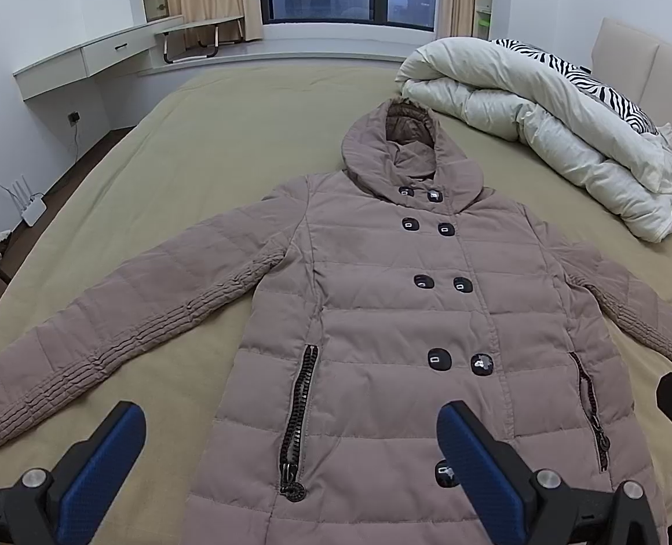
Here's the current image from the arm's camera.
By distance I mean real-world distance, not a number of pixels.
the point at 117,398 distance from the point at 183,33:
306 cm
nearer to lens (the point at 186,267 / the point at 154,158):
The point at 186,267
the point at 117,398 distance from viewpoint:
30 cm
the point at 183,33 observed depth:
227 cm
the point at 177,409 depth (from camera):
30 cm
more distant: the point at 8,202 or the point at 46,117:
The point at 46,117
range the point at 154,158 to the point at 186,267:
44 cm
